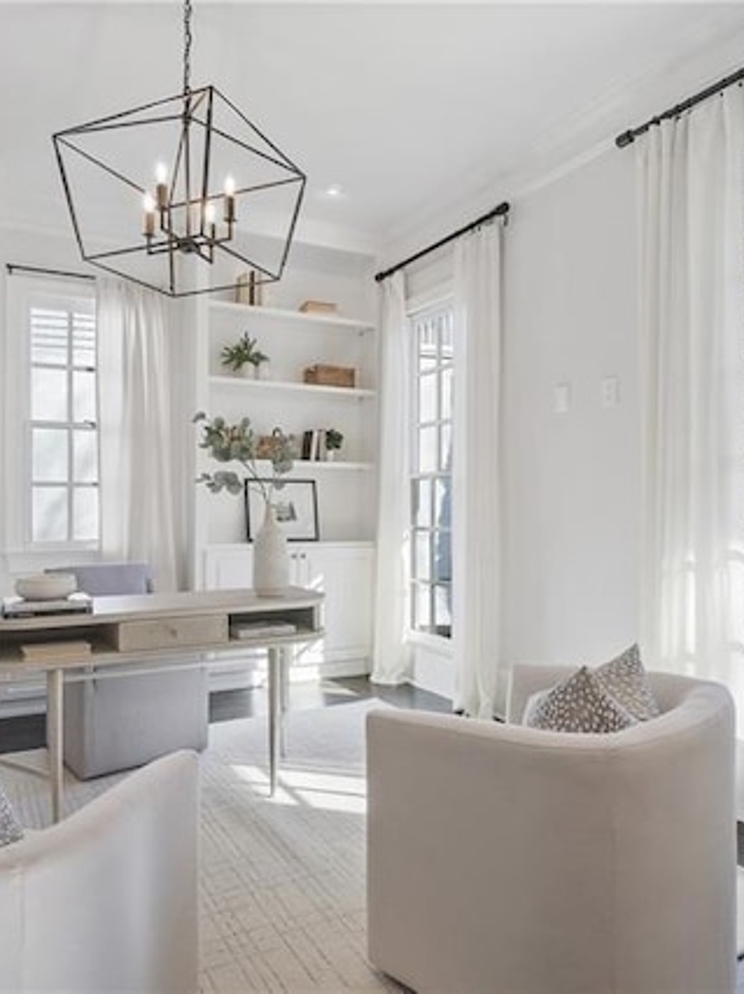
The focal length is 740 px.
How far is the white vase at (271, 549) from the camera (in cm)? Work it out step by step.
Endpoints: (270, 502), (270, 595)
Real size ~ 37.9 cm
Apparent size = 595 - 502 = 93 px
Distance = focal length * real size / apparent size = 740 * 37.9 / 93 = 301.6 cm
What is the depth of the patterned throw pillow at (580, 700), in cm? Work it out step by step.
Endpoints: (523, 720), (636, 720)
Real size ~ 24.1 cm
Apparent size = 636 - 523 = 113 px
Distance = focal length * real size / apparent size = 740 * 24.1 / 113 = 157.8 cm
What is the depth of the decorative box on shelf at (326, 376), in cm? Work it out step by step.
Endpoints: (303, 373), (356, 377)
Real size ~ 36.2 cm
Apparent size = sqrt((356 - 303)**2 + (377 - 373)**2) = 53 px
Distance = focal length * real size / apparent size = 740 * 36.2 / 53 = 505.4 cm
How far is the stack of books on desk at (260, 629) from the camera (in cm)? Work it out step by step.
Endpoints: (231, 631), (297, 629)
Real size ~ 25.4 cm
Apparent size = sqrt((297 - 231)**2 + (631 - 629)**2) = 66 px
Distance = focal length * real size / apparent size = 740 * 25.4 / 66 = 284.8 cm
